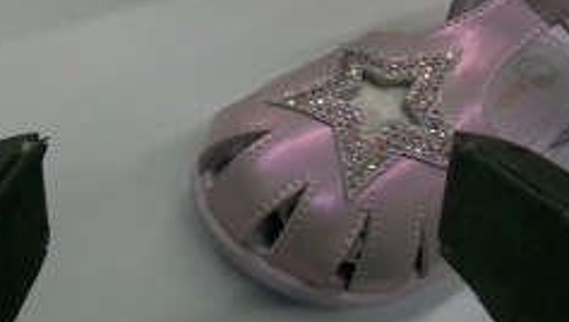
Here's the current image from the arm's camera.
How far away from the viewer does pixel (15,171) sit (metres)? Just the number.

0.075

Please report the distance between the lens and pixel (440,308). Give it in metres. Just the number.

0.163

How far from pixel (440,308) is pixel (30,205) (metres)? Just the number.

0.124

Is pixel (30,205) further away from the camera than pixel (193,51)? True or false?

False

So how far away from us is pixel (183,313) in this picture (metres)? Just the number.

0.141

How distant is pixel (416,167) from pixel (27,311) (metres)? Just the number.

0.106

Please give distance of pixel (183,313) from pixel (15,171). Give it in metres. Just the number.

0.078

